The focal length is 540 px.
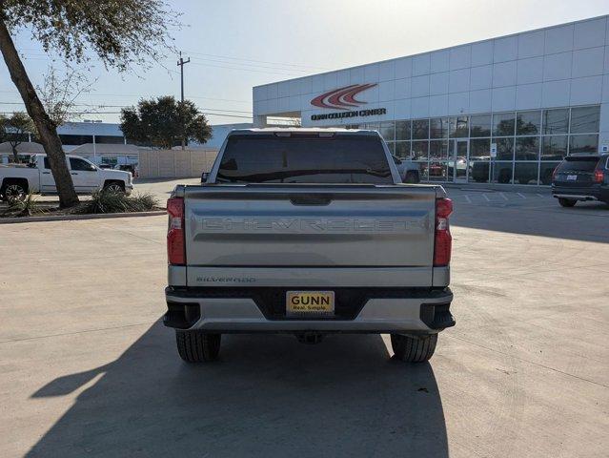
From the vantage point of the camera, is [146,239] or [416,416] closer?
[416,416]

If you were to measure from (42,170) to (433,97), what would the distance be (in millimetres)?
22182

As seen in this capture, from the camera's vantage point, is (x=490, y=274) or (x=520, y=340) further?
(x=490, y=274)

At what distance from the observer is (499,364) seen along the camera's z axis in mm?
4664

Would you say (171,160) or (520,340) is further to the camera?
(171,160)

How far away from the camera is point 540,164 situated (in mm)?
27781

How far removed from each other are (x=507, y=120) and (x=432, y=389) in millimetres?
27716

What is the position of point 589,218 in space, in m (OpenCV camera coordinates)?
(8.32, -0.29, 15.79)

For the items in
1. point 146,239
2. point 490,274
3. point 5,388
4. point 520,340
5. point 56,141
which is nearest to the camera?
point 5,388

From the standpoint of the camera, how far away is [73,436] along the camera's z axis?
11.2 ft

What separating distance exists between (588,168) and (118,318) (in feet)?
55.8

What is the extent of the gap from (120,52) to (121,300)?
37.8 ft

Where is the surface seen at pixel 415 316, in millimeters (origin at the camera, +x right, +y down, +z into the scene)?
(789, 622, 3857)

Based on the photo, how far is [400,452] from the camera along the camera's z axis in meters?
3.25

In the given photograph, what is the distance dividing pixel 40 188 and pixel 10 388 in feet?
62.0

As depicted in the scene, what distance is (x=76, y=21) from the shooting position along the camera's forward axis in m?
14.8

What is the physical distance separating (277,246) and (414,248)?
3.16 feet

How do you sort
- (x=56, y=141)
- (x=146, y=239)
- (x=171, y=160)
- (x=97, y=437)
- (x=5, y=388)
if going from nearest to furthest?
1. (x=97, y=437)
2. (x=5, y=388)
3. (x=146, y=239)
4. (x=56, y=141)
5. (x=171, y=160)

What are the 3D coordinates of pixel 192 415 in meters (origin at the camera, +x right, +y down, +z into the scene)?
(-0.76, 1.28, 3.71)

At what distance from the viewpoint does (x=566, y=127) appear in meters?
26.5

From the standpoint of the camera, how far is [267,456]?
10.4 feet

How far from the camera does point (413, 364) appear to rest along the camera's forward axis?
469 centimetres

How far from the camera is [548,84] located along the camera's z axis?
88.8 ft
